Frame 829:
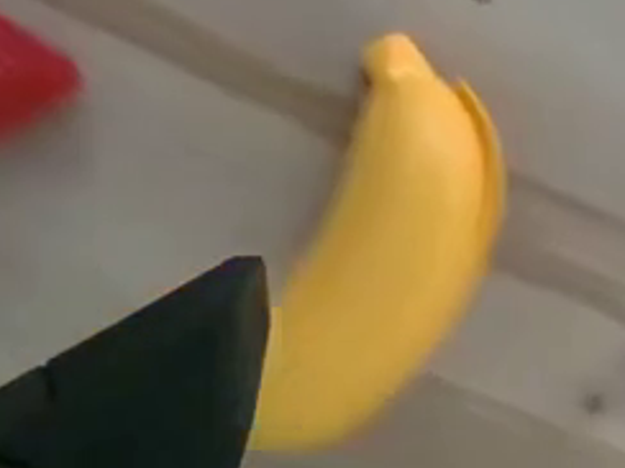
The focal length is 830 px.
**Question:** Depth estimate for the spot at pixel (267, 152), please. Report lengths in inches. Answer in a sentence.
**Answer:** Looking through the camera, the spot at pixel (267, 152) is about 7.9 inches away.

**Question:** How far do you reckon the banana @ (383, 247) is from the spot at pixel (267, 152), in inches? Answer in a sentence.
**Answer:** A straight line from the banana @ (383, 247) to the spot at pixel (267, 152) would be 1.6 inches long.

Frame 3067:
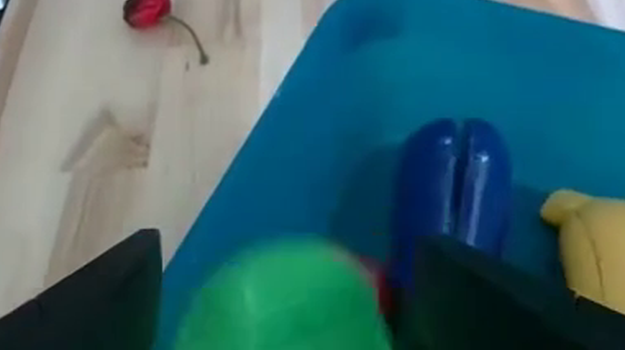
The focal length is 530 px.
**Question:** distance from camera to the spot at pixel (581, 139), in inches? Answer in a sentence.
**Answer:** Looking through the camera, the spot at pixel (581, 139) is about 6.0 inches away.

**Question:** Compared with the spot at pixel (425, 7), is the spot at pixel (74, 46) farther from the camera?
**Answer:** yep

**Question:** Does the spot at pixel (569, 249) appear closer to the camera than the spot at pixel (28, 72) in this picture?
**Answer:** yep

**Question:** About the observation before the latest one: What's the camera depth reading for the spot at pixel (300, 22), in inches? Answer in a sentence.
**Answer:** The camera depth at the spot at pixel (300, 22) is 7.5 inches.

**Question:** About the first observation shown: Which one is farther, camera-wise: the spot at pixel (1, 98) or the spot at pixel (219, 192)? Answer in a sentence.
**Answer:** Seen from the camera, of the spot at pixel (1, 98) and the spot at pixel (219, 192) the further one is the spot at pixel (219, 192).

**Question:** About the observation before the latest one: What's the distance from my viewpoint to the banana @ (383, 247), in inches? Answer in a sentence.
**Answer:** The banana @ (383, 247) lies at roughly 7.0 inches from the camera.

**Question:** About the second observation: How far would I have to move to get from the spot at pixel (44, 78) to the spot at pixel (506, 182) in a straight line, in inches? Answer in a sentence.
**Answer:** The vector from the spot at pixel (44, 78) to the spot at pixel (506, 182) has a length of 7.9 inches.

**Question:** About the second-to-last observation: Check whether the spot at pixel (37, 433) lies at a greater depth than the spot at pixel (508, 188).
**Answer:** nope

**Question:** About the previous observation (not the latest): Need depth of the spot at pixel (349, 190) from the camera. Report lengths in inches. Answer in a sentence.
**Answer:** The estimated depth of the spot at pixel (349, 190) from the camera is 7.2 inches.

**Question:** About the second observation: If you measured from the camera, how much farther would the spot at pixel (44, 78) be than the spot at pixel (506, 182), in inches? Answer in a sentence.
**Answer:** Behind the spot at pixel (506, 182), at a greater camera distance, sits the spot at pixel (44, 78), by 3.3 inches.

